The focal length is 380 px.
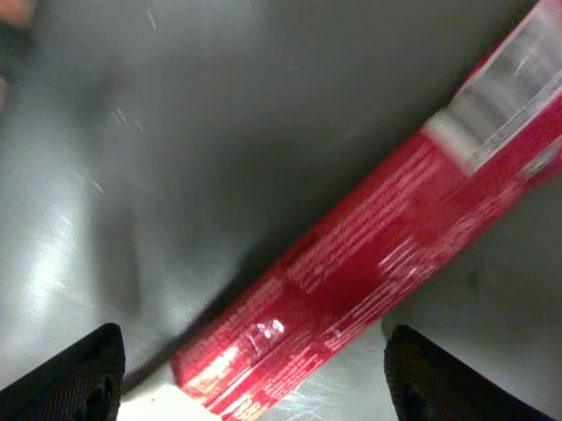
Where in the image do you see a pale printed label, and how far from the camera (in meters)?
[514,71], 0.084 meters

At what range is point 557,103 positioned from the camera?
8.5cm

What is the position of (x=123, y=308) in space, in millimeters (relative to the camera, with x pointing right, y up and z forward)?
(-44, -27, 103)

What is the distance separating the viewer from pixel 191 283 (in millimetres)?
101

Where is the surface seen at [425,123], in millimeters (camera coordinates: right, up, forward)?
(34, 21, 93)

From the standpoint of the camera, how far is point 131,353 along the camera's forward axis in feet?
0.347

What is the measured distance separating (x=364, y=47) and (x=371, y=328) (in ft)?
0.234

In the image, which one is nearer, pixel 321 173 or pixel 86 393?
pixel 86 393

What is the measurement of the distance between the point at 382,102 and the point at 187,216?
0.056 metres

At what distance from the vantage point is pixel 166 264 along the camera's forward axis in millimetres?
100

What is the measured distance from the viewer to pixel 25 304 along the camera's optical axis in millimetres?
102

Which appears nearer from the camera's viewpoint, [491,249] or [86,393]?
[86,393]

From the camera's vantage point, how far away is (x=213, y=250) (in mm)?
99

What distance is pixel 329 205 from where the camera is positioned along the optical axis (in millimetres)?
97

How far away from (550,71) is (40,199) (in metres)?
0.124

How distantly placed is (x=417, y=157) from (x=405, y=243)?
2.0cm

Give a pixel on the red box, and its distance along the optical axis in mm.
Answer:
(378, 234), 90 mm

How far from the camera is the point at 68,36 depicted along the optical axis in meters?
0.087
